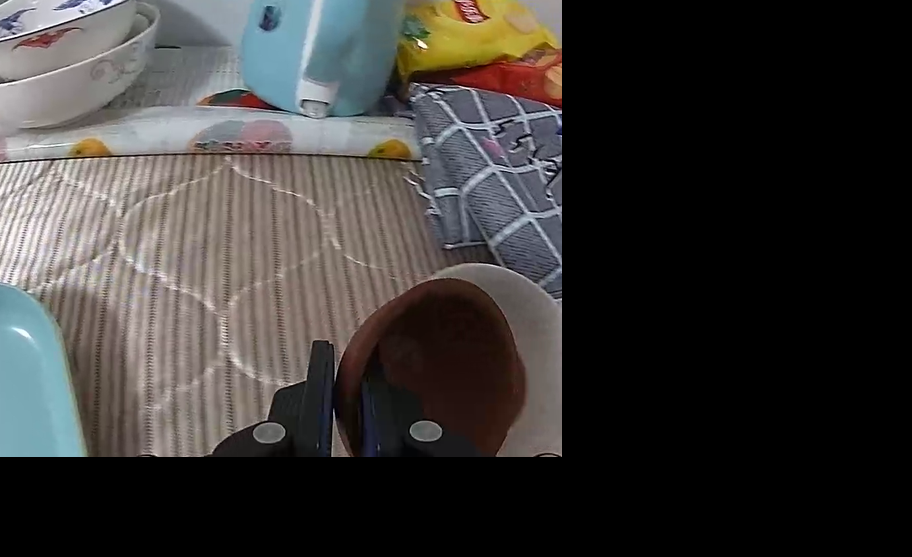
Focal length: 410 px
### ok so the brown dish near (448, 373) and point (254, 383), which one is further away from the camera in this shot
Point (254, 383).

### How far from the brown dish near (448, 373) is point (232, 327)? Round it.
14 cm.

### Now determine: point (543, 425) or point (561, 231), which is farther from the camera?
Point (561, 231).

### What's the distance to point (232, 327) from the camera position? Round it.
24 cm.

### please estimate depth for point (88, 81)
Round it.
27 cm.

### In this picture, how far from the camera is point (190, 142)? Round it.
31 cm.

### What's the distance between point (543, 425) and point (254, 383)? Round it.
17 cm.

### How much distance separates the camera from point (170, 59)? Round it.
41 cm.

